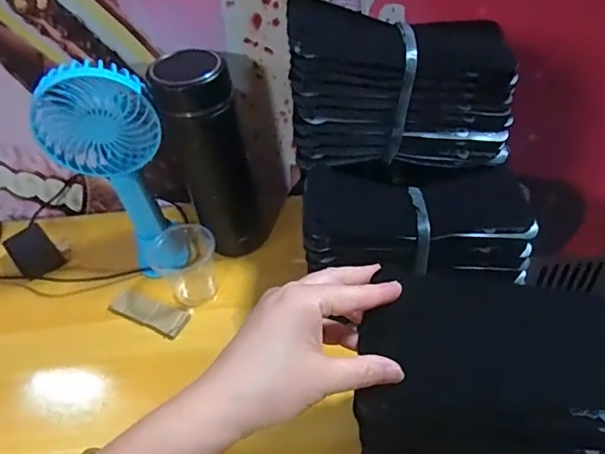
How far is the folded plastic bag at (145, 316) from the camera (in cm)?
51.0
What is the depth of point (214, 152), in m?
0.48
